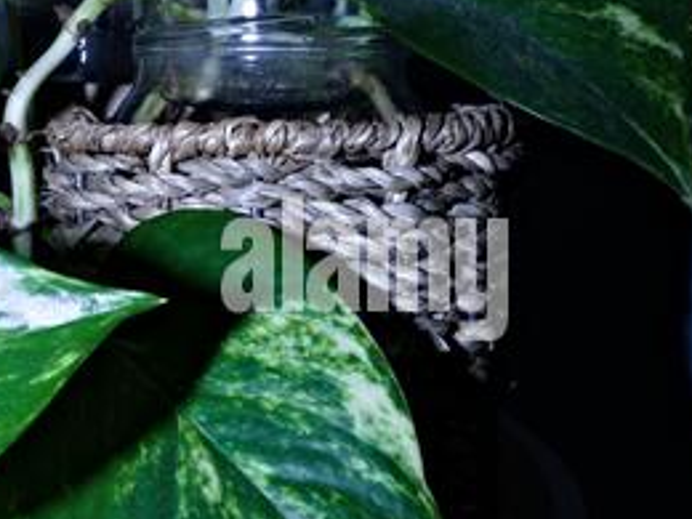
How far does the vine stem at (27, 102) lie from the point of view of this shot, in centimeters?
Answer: 45.1
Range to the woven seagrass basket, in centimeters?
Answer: 42.6
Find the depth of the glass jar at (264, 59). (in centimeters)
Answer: 45.4
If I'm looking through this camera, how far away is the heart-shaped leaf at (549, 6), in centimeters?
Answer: 38.2
